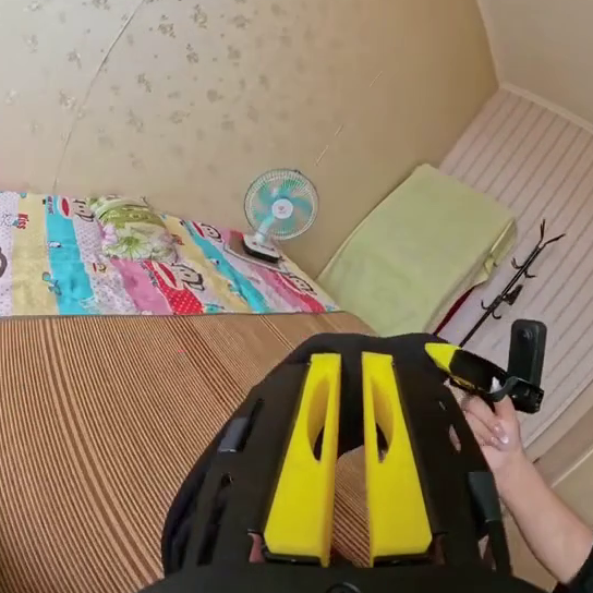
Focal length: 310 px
### Estimate the real-world distance between the surface at (105,452) and the surface at (531,269). Use feet. Number only.
8.5

### Compute the norm of the vector from the surface at (386,239) to the surface at (467,174). Use feet. Number only.
3.3

### In terms of depth, which comes first from the camera: the surface at (300,246) or the surface at (273,294)?
surface at (273,294)

### How far off is the surface at (273,294) from the surface at (300,246), in feet? Number only.
2.9

### Work out how far the surface at (467,174) is from the camera's viewpoint. Use feet. Number only.
7.4

### Which is at a greater distance from the camera, the surface at (105,452) or the surface at (386,239)?
surface at (386,239)

### Estimate the distance between the camera and the surface at (531,269). Use feet. Number only.
6.2

### At what distance from the camera does the surface at (390,158) appear, in feet? Number only.
6.6

